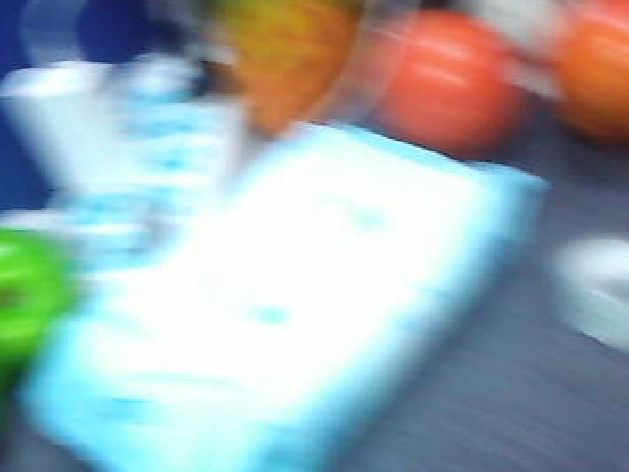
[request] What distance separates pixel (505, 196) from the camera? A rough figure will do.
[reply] approximately 0.36 meters
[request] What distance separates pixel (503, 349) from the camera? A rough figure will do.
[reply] approximately 0.34 meters
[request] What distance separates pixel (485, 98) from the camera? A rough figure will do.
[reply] approximately 0.41 meters
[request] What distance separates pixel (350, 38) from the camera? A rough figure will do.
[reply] approximately 0.49 meters
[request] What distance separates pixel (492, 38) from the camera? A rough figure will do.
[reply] approximately 0.42 meters
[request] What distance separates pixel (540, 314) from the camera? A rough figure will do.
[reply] approximately 0.35 meters
